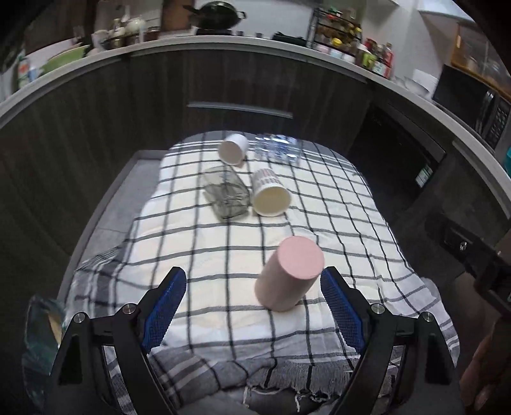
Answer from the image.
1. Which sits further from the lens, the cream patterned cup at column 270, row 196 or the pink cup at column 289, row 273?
the cream patterned cup
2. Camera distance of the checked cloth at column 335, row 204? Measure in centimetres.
44.8 centimetres
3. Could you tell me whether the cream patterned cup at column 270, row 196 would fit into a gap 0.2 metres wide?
yes
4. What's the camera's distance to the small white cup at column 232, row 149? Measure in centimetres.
45.3 centimetres
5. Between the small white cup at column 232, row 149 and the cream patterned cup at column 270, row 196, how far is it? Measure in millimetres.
175 millimetres
